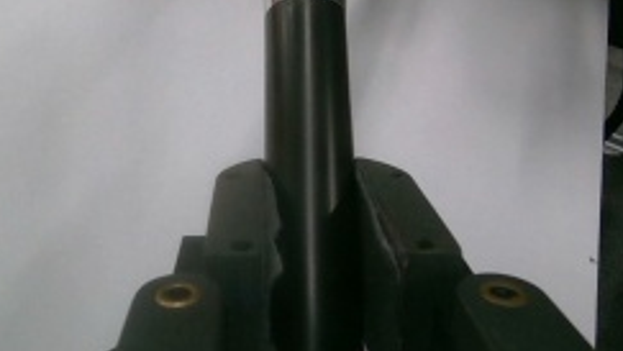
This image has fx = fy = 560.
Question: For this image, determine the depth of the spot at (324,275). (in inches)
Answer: 3.6 inches

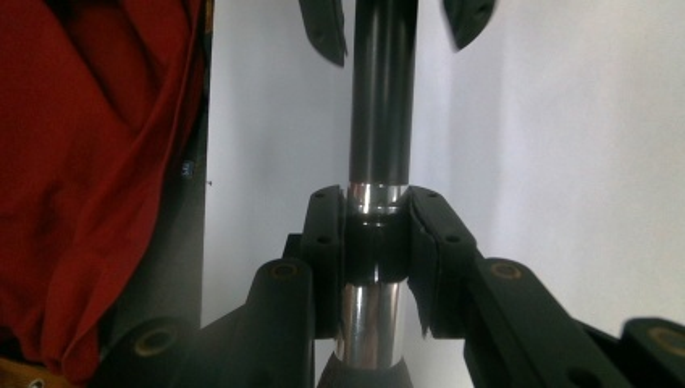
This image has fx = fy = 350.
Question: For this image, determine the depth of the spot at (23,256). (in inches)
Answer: 8.4 inches

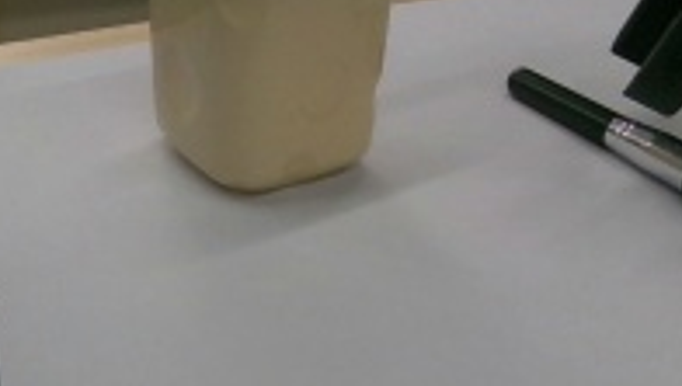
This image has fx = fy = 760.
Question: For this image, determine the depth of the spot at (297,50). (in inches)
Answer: 11.6 inches

